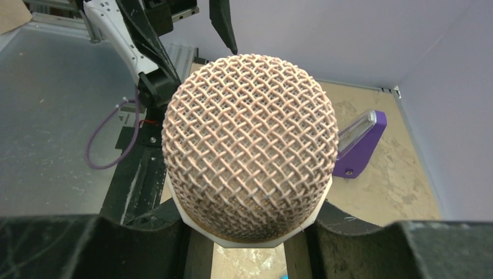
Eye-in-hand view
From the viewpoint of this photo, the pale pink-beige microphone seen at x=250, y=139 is 0.064 m away.
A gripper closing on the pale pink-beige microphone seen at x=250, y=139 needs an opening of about 0.048 m.
